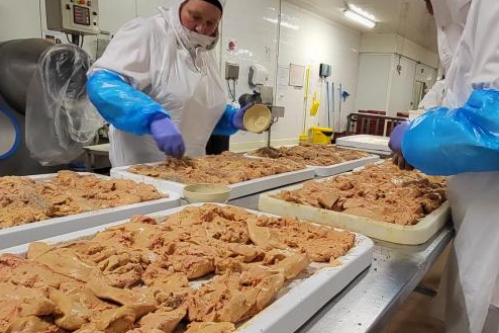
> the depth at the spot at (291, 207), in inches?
About 53.5 in.
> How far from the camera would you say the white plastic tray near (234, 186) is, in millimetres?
1543 mm from the camera.
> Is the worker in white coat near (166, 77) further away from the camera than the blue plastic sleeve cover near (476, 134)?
Yes
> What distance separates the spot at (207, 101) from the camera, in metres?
2.127 m, roughly.
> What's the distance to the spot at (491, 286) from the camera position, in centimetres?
Its depth is about 116.8 cm.
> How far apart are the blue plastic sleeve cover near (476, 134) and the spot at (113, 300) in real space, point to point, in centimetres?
My estimate is 77.8 cm.
